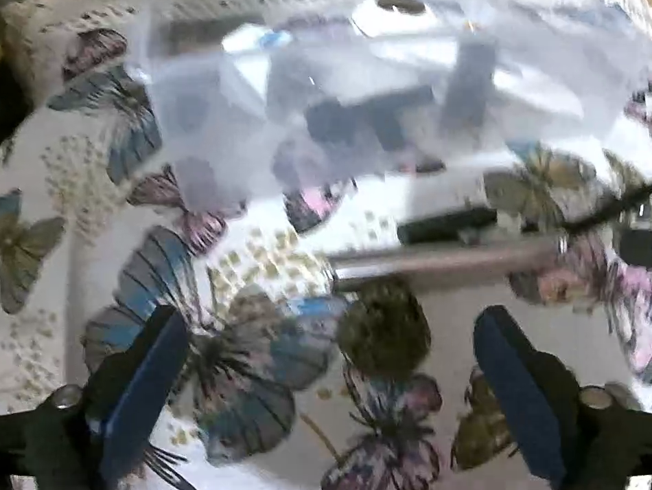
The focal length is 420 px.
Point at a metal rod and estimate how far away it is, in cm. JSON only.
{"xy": [442, 262], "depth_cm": 15.3}
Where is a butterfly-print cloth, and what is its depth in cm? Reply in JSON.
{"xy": [301, 478], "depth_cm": 10.8}
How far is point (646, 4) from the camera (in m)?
0.326
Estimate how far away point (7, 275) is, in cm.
14.0
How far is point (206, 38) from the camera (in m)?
0.264
